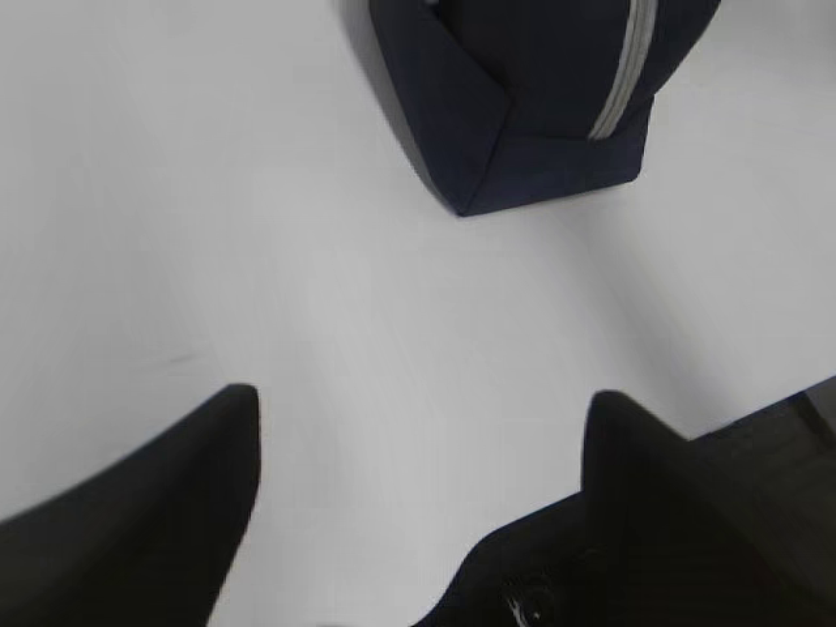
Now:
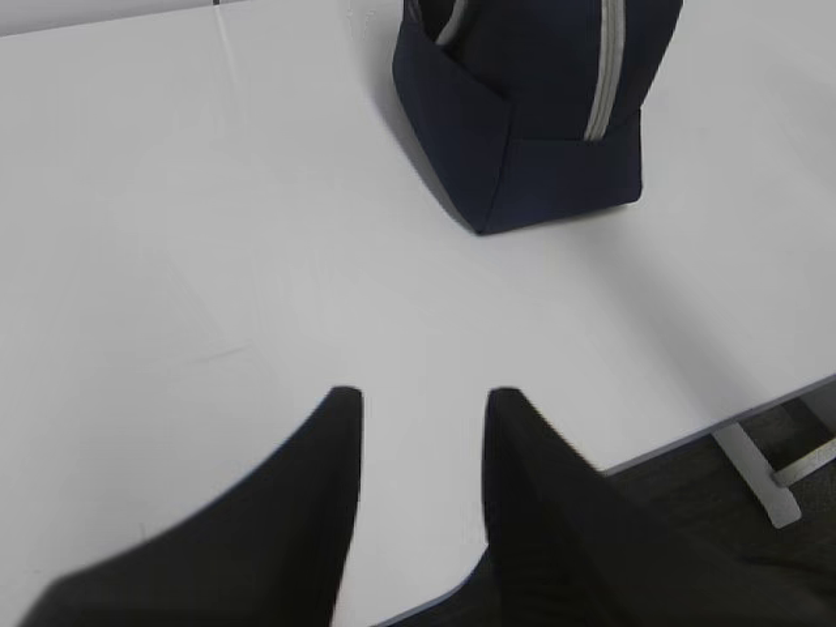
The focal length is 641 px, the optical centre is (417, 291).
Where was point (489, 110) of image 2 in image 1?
[483, 97]
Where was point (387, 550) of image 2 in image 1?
[354, 591]
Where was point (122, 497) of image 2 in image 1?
hidden
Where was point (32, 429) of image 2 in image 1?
out of view
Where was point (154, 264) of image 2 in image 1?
[91, 247]
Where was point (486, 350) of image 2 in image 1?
[462, 362]
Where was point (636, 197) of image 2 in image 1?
[634, 178]
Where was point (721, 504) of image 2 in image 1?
hidden
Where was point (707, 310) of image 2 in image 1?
[691, 315]
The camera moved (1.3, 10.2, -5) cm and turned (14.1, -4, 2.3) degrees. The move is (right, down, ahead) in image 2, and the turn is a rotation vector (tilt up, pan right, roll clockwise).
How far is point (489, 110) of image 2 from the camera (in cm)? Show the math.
Same point in image 1: (483, 97)
Lens distortion: small
Corrected for the turn = (483, 97) rotated by (-14.1, 4, -2.3) degrees = (521, 256)
Disparity in y = 256 - 110 = 146 px
Pixels from centre = 256 - 291 = -35 px
Depth = (focal length · move down - pixels from centre · move ahead) / disparity = (641 · 10.2 - (-35) · (-5)) / 146 = (6538.2 - 175) / 146 = 6363.2 / 146 = 43.6 cm
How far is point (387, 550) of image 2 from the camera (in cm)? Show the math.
Same point in image 1: (354, 591)
Lens distortion: small
Corrected for the turn = (354, 591) rotated by (-14.1, 4, -2.3) degrees = (410, 813)
Disparity in y = 813 - 550 = 263 px
Pixels from centre = 813 - 291 = 522 px
Depth = (focal length · move down - pixels from centre · move ahead) / disparity = (641 · 10.2 - 522 · (-5)) / 263 = (6538.2 - (-2610)) / 263 = 9148.2 / 263 = 34.8 cm
